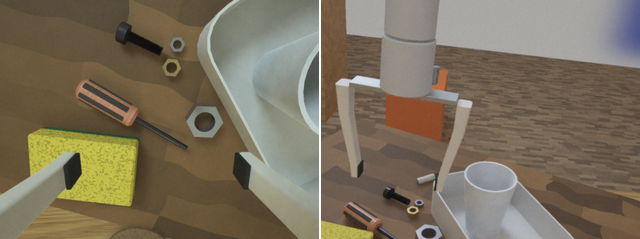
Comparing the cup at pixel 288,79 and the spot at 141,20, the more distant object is the spot at 141,20.
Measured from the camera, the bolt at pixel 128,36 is 184 mm away.
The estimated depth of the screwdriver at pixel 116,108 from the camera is 193 mm.
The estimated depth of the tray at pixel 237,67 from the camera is 198 mm.
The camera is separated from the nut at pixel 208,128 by 208 mm.
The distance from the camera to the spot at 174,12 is 190 mm.
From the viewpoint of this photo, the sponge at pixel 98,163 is 202 mm away.
